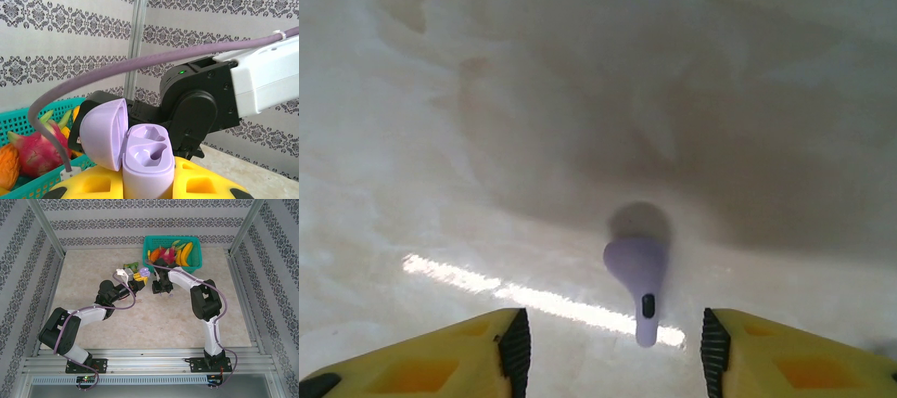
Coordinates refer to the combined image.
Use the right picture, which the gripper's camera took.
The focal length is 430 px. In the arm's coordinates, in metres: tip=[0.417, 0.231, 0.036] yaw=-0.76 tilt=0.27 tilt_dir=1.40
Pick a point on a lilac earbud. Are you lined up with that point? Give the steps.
Lilac earbud: at (635, 266)
Spot straight below the gripper: (623, 299)
Error right in the picture ≈ 0.002 m
Error up in the picture ≈ 0.009 m
Picture right, in the arm's axes = (cos(yaw), sin(yaw)) = (cos(-0.76), sin(-0.76)) = (0.725, -0.689)
Picture up, in the arm's axes = (-sin(yaw), cos(yaw)) = (0.689, 0.725)
Move = error right × picture right + error up × picture up = 0.002 × (0.725, -0.689) + 0.009 × (0.689, 0.725) = (0.008, 0.005) m
New position = tip + move = (0.417, 0.231) + (0.008, 0.005) = (0.425, 0.236) m
Length of the move = √(0.008² + 0.005²) = 0.009 m
Lined up (within 0.02 m)? 0.009 < 0.02, so yes
